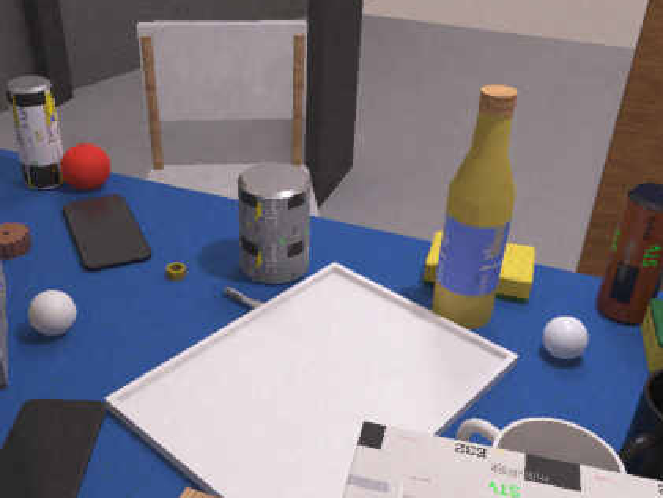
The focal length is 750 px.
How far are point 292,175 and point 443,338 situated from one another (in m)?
0.221

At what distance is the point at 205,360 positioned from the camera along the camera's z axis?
26.75 inches

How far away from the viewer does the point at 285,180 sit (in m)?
0.754

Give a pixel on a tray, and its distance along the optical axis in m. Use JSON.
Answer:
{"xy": [306, 397], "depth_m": 0.644}

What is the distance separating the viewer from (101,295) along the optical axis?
0.762m

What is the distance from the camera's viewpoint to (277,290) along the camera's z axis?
2.566 ft

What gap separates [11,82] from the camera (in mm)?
891

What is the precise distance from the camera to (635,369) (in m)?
0.700

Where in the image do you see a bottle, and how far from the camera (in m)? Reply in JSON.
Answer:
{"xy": [477, 216], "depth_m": 0.674}

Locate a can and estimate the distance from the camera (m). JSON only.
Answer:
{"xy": [274, 222], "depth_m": 0.746}

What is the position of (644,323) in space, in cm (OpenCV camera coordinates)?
(30.3, 7.3, 73.8)

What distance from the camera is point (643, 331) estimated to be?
739 millimetres

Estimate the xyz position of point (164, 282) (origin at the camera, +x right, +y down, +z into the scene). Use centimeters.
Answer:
(-17.6, 3.6, 78.5)

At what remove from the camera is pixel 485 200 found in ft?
2.186
